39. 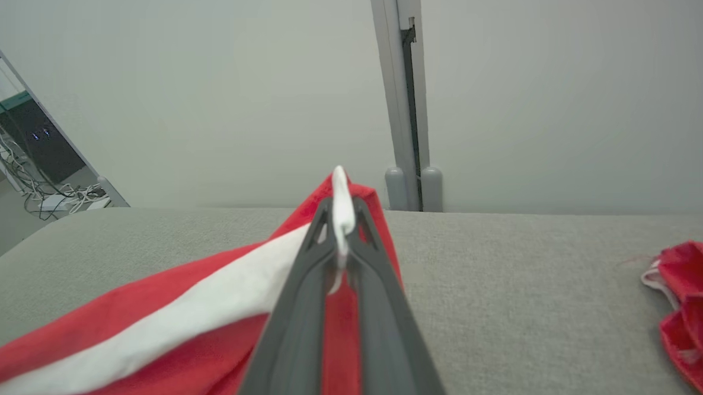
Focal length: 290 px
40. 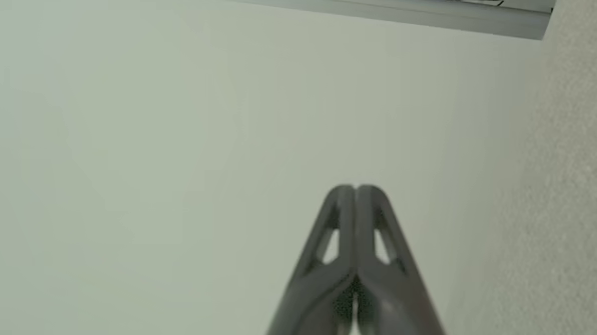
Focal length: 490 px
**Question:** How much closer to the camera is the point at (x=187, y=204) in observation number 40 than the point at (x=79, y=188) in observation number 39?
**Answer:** 55.0 cm.

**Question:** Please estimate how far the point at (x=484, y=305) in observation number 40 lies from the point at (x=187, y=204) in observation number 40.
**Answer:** 61.8 cm.

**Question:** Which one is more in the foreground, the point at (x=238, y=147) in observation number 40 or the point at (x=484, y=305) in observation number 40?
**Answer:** The point at (x=484, y=305) in observation number 40.

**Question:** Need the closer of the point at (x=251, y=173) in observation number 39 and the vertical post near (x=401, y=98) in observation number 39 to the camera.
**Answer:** The vertical post near (x=401, y=98) in observation number 39.

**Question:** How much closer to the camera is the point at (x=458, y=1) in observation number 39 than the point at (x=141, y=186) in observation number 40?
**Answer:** 50.9 cm.

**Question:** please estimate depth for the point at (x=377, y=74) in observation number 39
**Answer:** 47.5 cm.

